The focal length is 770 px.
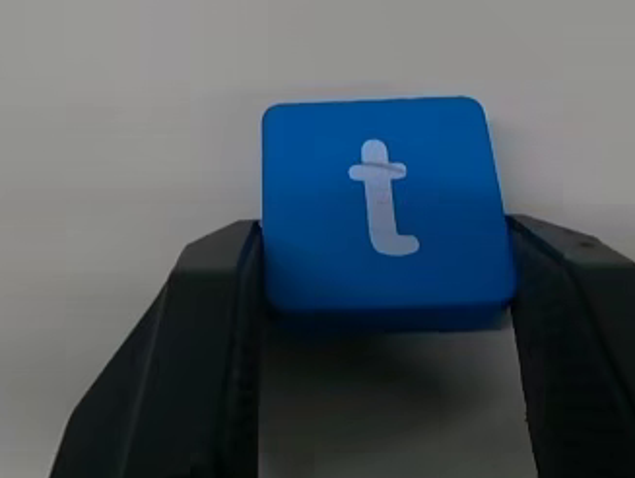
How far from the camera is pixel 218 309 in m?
0.073

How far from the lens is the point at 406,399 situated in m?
0.109

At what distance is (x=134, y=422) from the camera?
64 mm

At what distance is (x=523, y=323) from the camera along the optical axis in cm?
9.0

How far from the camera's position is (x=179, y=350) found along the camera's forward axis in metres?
0.069

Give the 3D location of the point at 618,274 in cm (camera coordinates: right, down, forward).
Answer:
(2.9, 0.3, 7.5)

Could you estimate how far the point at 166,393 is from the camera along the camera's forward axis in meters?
0.066

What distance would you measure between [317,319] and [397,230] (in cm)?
1.5

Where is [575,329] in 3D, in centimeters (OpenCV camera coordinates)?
(2.4, 0.8, 7.3)

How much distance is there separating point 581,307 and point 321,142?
0.138 feet

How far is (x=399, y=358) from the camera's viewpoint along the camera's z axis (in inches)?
4.39

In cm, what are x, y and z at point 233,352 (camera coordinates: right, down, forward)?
(-0.7, 1.0, 6.9)

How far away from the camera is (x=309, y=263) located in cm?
9.4

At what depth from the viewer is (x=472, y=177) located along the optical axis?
98mm
